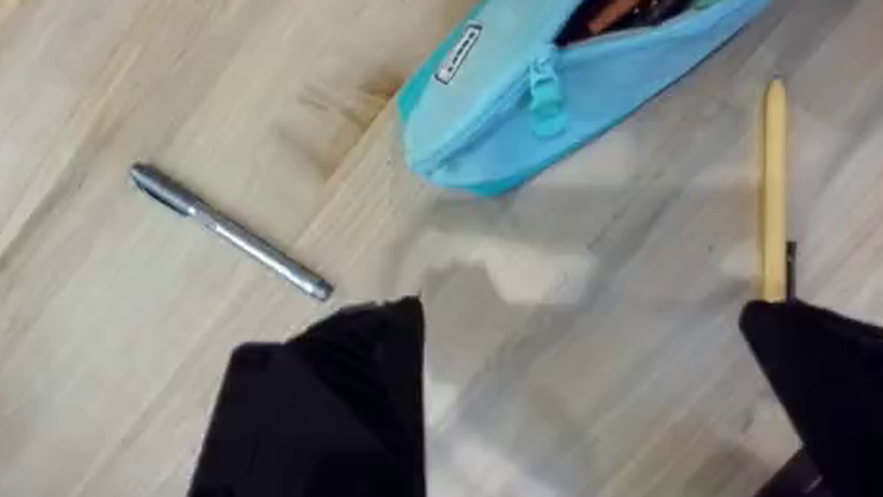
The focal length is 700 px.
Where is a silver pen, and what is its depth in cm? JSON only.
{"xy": [148, 177], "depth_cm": 41.7}
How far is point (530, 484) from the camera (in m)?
0.388
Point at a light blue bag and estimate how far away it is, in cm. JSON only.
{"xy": [511, 96], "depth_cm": 30.7}
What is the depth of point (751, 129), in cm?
36.4
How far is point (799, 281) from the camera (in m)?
0.361
